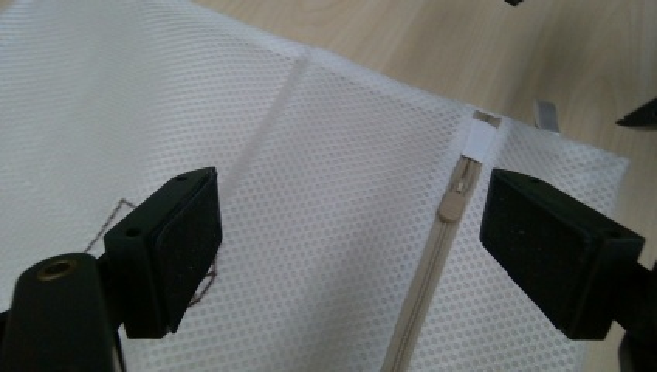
Find the distance between the spot at pixel (x=135, y=292) and the camera.
A) 199 millimeters B) 117 millimeters C) 69 millimeters
-> C
Not the pixel distance, the real one: how far is the spot at pixel (x=637, y=27) from the spot at pixel (x=369, y=143)?
A) 35 millimeters B) 64 millimeters C) 214 millimeters D) 117 millimeters
-> C
Which sits in front relative to the camera, the zipper slider @ (x=451, y=205) or the spot at pixel (x=186, y=273)?
A) the zipper slider @ (x=451, y=205) B) the spot at pixel (x=186, y=273)
-> B
Measure how far the spot at pixel (x=30, y=177) and the zipper slider @ (x=451, y=205) are from each other.
A) 228 millimeters B) 108 millimeters C) 481 millimeters
-> A
Give the depth of the spot at pixel (x=591, y=296) relative to the camera.
A) 128 millimeters B) 39 millimeters C) 71 millimeters
-> C
Say how much deeper the spot at pixel (x=637, y=27) sits than the spot at pixel (x=316, y=223).
A) 58 millimeters B) 84 millimeters C) 40 millimeters
-> A
the depth at the spot at pixel (x=369, y=143)?
A) 293 millimeters B) 86 millimeters C) 195 millimeters D) 130 millimeters
-> C
